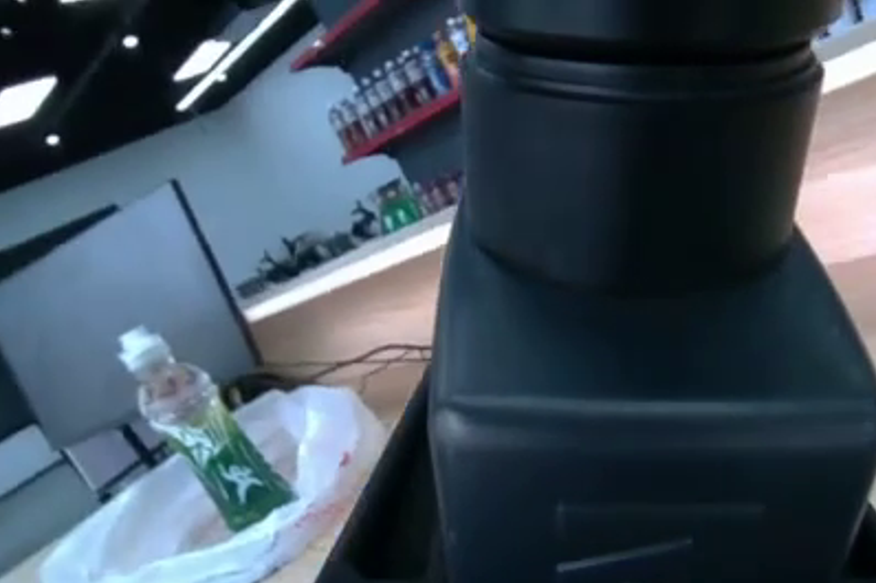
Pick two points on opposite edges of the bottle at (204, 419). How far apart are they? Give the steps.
True span ≈ 5.8 cm
Endpoints: (171, 444), (223, 406)
Apparent span = √((223 - 171)² + (444 - 406)²) = 64 px
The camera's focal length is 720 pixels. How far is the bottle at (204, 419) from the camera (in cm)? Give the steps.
Distance = focal length × true span / apparent span = 720 × 5.8 / 64 = 65.2 cm
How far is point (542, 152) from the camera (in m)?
0.06
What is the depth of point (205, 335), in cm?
109.3
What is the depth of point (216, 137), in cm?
477.0
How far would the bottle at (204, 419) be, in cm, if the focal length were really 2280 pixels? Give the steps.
Distance = focal length × true span / apparent span = 2280 × 5.8 / 64 = 206.6 cm
